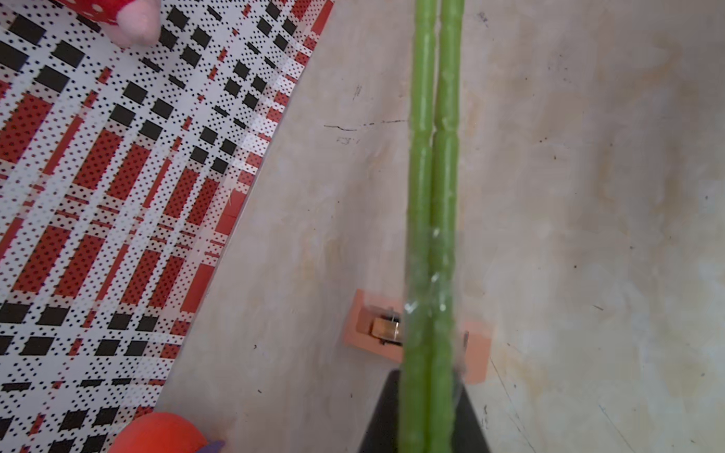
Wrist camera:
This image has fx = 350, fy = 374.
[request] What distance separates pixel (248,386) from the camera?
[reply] 17.7 inches
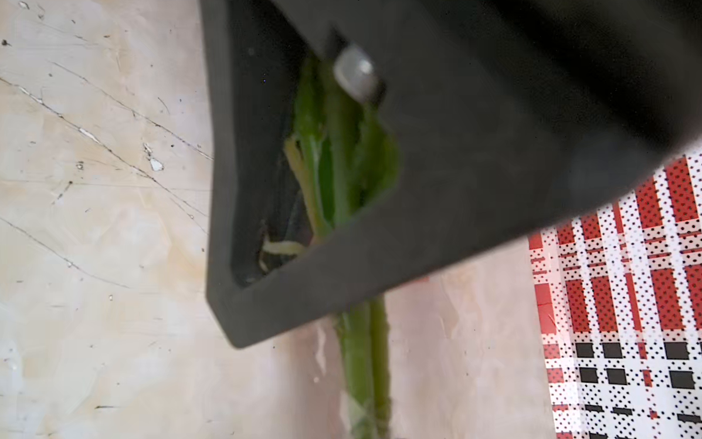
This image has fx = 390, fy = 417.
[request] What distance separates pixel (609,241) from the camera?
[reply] 19.2 inches
